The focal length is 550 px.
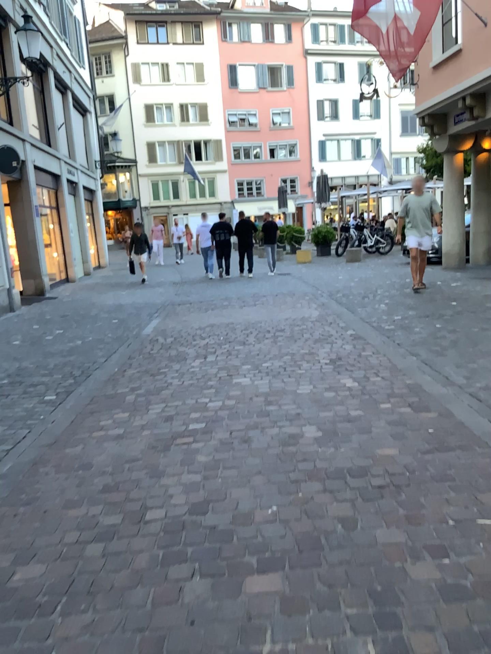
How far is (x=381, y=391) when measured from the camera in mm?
3914

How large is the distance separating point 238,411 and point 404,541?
1.77m

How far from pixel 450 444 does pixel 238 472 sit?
1160 mm

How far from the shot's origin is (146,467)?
9.71ft

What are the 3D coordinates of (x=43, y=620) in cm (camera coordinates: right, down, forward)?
(-66, 99, 180)

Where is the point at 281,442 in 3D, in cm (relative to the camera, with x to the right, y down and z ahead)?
(21, 70, 312)

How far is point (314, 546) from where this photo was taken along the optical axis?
2082 millimetres

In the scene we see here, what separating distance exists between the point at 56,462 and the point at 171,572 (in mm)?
1459

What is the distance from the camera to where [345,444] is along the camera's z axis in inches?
119

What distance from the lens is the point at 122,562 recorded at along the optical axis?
2098 mm

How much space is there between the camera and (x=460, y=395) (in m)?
3.76

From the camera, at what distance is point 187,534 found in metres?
2.25

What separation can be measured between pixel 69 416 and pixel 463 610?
3.03 m

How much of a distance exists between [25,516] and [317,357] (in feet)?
9.66

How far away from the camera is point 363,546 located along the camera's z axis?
6.74 feet

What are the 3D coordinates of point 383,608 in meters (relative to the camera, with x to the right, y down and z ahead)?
(0.44, 0.91, 1.72)

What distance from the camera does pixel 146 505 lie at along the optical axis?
253 cm
